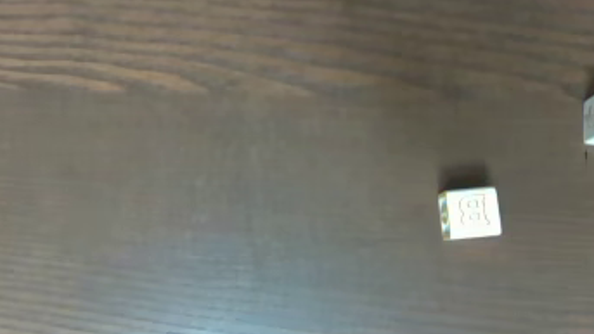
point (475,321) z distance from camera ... 14.2 in
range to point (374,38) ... 15.4 in
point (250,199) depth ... 15.0 in
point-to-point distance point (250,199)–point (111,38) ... 6.1 in
